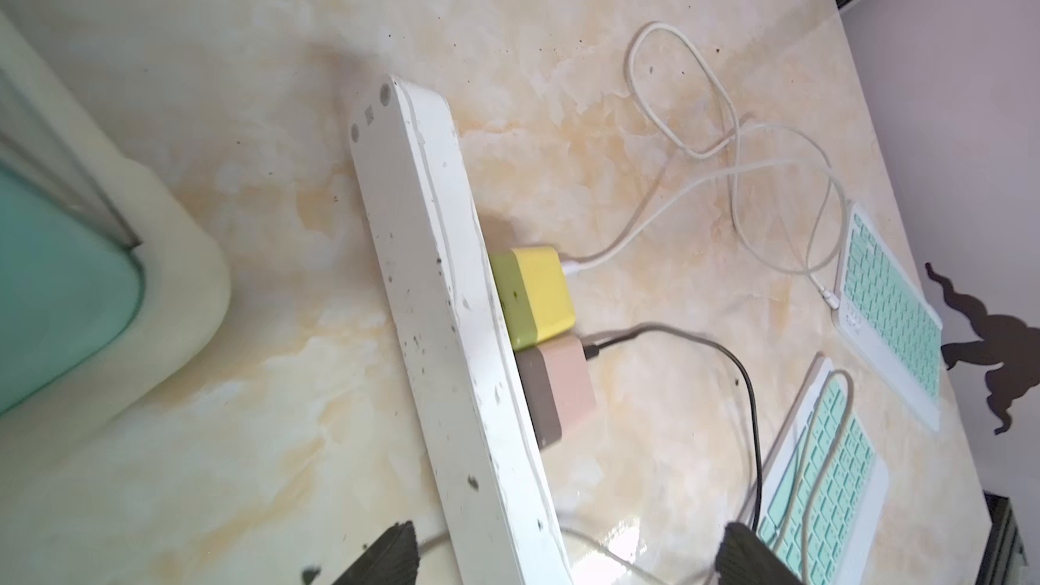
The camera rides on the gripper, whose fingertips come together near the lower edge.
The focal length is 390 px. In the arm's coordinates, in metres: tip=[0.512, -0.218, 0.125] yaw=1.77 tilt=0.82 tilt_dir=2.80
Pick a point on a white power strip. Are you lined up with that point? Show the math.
White power strip: at (508, 544)
Where the gripper would land if lowered straight down: (484, 503)
Error right in the picture ≈ 0.009 m
Error up in the picture ≈ -0.014 m
Picture right, in the arm's axes = (cos(yaw), sin(yaw)) = (cos(1.77), sin(1.77)) = (-0.198, 0.980)
Picture up, in the arm's axes = (-sin(yaw), cos(yaw)) = (-0.980, -0.198)
Move = error right · picture right + error up · picture up = 0.009 · (-0.198, 0.980) + (-0.014) · (-0.980, -0.198) = (0.012, 0.012) m
Goal = tip + move = (0.512, -0.218) + (0.012, 0.012) = (0.524, -0.206) m
Distance to move = √(0.012² + 0.012²) = 0.017 m
Lined up (within 0.02 m)? 0.017 < 0.02, so yes
